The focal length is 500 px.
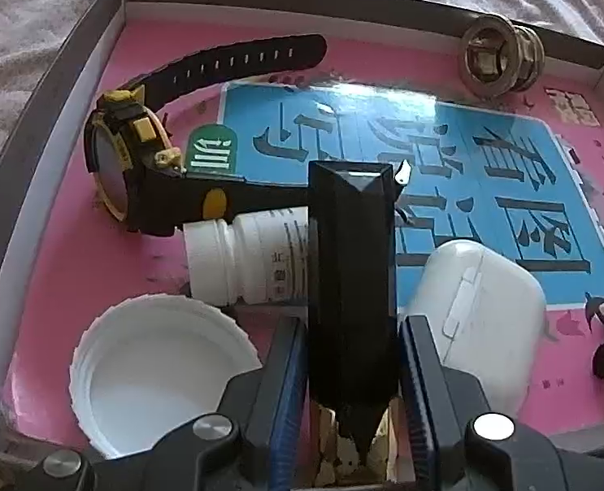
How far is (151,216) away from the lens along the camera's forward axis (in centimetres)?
14.3

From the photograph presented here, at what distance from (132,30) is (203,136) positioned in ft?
0.276

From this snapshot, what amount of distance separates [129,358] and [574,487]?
105mm

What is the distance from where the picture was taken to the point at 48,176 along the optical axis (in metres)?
0.163

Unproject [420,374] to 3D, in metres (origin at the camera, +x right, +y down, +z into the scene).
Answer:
(0.023, 0.026, 0.097)

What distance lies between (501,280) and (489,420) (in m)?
0.077

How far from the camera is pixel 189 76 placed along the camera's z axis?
19.1cm

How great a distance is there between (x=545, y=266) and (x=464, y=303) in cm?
6.4

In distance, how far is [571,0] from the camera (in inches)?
14.82

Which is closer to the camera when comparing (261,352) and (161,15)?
(261,352)

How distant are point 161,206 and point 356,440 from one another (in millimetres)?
83

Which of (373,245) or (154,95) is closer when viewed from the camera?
(373,245)

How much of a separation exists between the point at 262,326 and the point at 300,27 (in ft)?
0.547

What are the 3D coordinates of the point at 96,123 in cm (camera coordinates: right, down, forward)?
(-6.4, -3.6, 14.2)

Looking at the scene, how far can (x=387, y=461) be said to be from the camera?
111 millimetres

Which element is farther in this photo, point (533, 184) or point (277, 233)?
point (533, 184)

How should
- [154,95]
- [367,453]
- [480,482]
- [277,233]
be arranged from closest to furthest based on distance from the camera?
[480,482] → [367,453] → [277,233] → [154,95]

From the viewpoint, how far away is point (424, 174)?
0.199 meters

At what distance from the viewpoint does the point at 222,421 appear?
0.084 meters

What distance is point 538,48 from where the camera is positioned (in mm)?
224

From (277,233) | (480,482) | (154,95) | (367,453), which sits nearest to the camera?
(480,482)

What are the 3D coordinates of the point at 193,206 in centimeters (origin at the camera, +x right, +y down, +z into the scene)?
(-3.2, -1.1, 14.3)

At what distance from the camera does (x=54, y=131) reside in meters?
0.168
